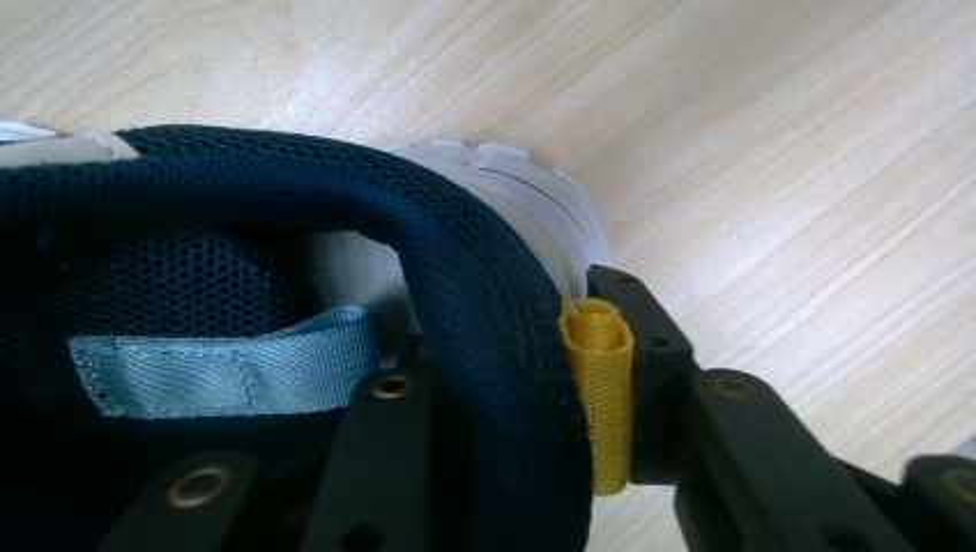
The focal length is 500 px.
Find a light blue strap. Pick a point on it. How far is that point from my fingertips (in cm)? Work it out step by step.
Where the fingertips would meet: at (531, 309), depth ~ 11.4 cm
Light blue strap: at (288, 371), depth ~ 9.2 cm
Ahead = object depth - fingertip depth = 9.2 - 11.4 = -2.2 cm
Right of the fingertips ~ -4.6 cm
Down from the fingertips ~ 1.0 cm
Total distance = sqrt(ahead**2 + right**2 + down**2) = sqrt((-2.2)**2 + (-4.6)**2 + 1.0**2) = 5.2 cm
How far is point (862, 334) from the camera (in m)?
0.17
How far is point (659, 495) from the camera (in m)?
0.18
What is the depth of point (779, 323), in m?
0.17
